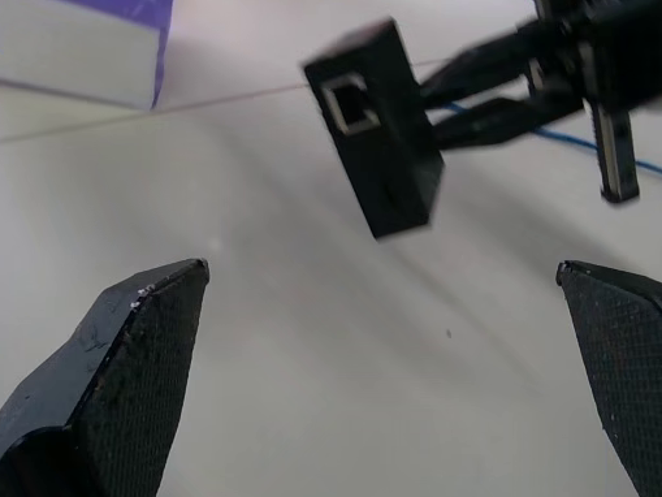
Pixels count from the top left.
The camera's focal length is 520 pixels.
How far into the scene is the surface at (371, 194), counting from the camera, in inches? 6.9 in.
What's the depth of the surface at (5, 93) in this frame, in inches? 9.1 in.
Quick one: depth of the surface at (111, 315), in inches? 2.8 in.
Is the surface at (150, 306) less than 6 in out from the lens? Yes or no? Yes.
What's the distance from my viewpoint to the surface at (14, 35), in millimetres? 220 mm.
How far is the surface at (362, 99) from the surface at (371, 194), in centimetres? 3.4 cm.
